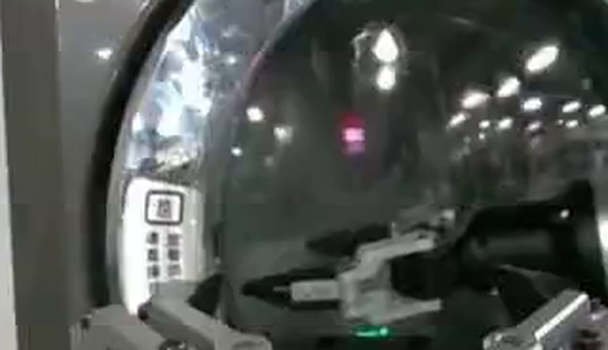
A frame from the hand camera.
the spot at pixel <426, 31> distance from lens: 57.3 cm
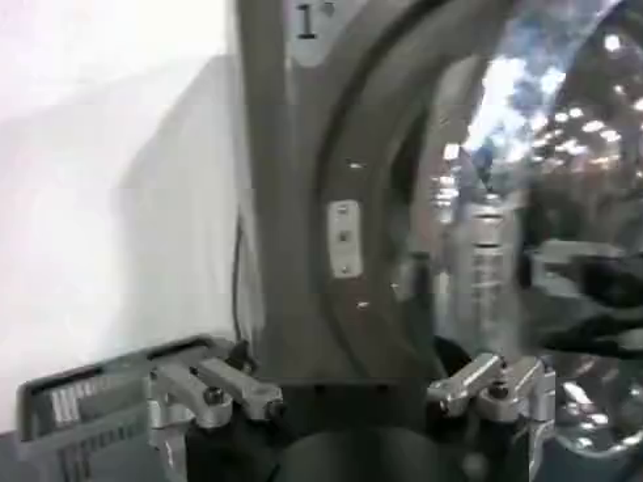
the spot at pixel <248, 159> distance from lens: 49.4 cm
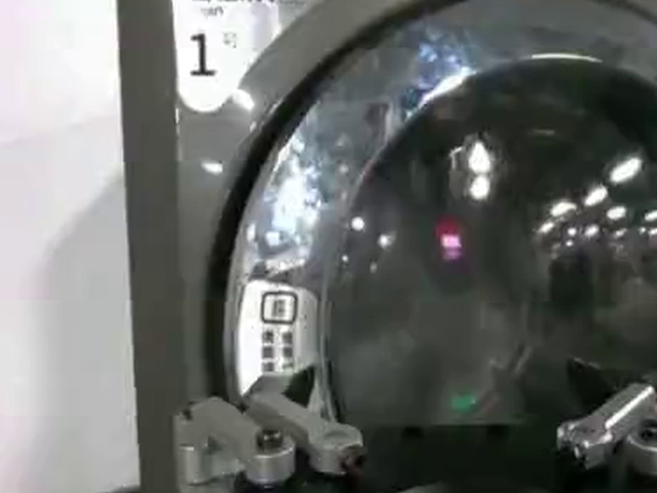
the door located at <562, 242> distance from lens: 57.2 cm
